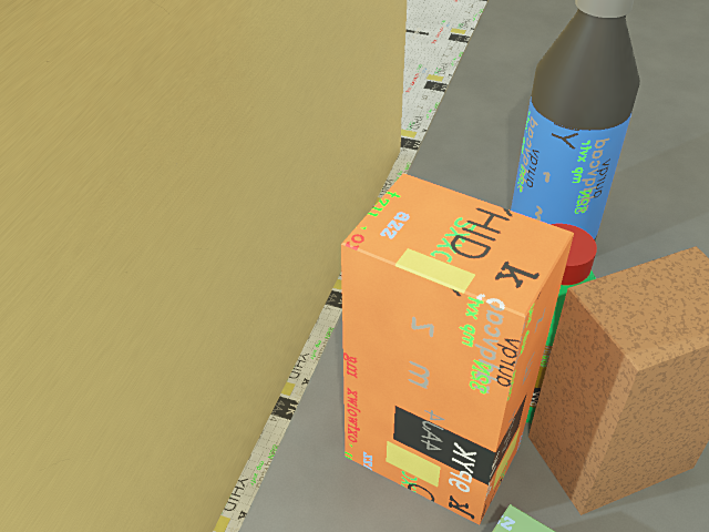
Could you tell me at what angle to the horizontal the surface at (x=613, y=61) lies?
66°
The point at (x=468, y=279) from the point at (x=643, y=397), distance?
4 inches
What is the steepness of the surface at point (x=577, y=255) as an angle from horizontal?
0°
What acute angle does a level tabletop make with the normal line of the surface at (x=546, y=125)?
0°
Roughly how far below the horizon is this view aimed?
44°
